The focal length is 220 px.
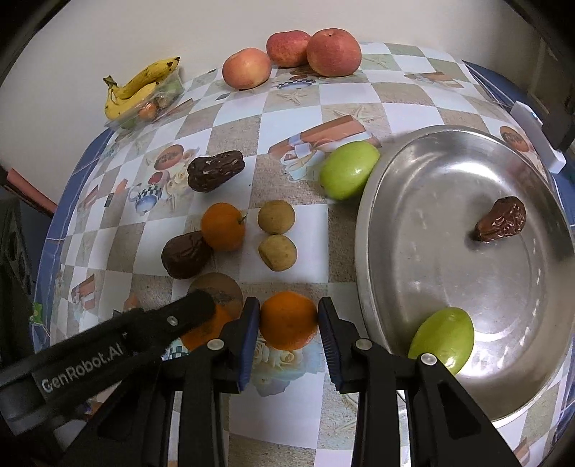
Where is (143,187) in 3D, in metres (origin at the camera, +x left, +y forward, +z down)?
(0.187, 0.238, -0.078)

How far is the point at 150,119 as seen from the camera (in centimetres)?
31.8

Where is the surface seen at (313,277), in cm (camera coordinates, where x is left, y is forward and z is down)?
(-1.9, 14.9, 2.1)

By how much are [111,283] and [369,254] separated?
0.887 ft

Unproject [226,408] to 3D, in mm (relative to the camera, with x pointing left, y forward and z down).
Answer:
(45, 127, 121)

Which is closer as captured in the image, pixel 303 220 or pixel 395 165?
pixel 395 165

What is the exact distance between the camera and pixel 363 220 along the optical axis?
12.1 cm

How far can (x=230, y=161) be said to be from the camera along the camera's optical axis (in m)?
0.182

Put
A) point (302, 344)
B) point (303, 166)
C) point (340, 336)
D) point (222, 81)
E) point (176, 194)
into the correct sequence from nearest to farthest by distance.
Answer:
point (340, 336) < point (302, 344) < point (303, 166) < point (176, 194) < point (222, 81)

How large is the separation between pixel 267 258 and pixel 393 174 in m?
0.104

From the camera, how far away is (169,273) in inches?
6.18

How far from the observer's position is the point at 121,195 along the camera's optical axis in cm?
25.2

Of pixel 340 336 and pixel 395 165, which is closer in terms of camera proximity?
pixel 340 336

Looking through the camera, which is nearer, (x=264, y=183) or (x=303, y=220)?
(x=303, y=220)

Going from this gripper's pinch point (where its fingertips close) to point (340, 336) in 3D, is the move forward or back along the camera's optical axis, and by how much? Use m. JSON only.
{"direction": "back", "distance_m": 0.046}

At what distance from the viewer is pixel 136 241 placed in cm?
20.8

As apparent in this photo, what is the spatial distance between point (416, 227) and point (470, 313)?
0.077 m

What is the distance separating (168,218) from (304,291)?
16.0cm

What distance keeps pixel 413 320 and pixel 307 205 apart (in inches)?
4.51

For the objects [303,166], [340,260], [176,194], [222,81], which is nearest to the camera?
[340,260]

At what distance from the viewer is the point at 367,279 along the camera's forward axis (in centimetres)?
10.9

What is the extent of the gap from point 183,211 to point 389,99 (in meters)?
0.251

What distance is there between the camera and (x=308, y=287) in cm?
14.8

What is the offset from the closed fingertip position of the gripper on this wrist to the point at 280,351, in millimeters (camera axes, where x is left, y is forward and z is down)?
(5, 7, 34)

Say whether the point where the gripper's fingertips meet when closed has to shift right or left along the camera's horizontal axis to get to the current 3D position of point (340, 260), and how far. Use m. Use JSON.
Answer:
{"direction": "right", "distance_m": 0.036}

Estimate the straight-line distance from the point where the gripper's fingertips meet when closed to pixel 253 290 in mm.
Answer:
37

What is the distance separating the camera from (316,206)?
168mm
